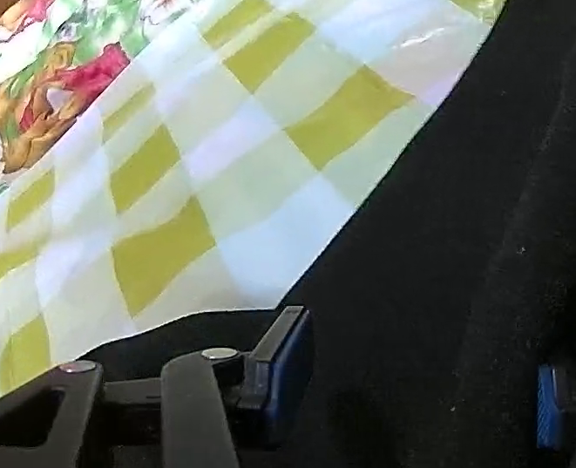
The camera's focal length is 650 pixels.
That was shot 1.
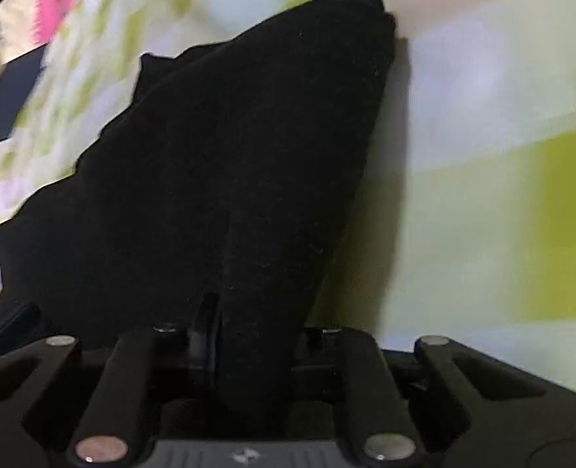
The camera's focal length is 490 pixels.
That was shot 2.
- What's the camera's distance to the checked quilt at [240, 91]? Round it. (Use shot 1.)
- about 38 cm
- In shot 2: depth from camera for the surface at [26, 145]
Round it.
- about 64 cm
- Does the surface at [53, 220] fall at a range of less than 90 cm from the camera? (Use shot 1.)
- yes
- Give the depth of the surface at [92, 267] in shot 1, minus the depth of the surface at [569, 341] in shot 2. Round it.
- 23 cm
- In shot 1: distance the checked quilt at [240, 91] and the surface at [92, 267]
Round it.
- about 14 cm
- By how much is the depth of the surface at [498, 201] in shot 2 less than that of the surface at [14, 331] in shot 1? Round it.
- 22 cm
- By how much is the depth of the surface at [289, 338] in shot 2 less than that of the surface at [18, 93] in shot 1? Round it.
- 57 cm
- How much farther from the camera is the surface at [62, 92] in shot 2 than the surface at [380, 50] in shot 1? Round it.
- 23 cm
